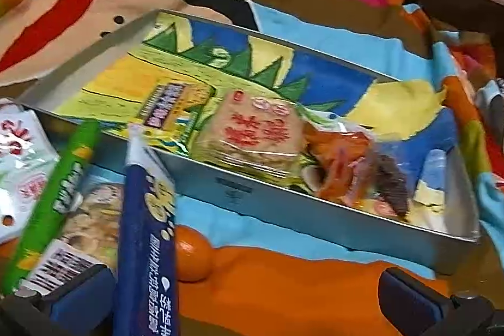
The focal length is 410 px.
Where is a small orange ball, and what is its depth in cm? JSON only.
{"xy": [193, 252], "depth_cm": 21.3}
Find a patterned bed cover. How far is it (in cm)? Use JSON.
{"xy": [297, 288], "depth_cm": 21.3}
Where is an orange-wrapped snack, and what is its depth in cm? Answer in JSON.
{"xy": [344, 159], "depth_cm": 29.4}
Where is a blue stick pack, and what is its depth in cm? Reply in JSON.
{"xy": [147, 261], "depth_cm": 17.0}
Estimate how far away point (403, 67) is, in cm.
48.1
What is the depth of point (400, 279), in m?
0.111
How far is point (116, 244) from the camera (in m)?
0.181
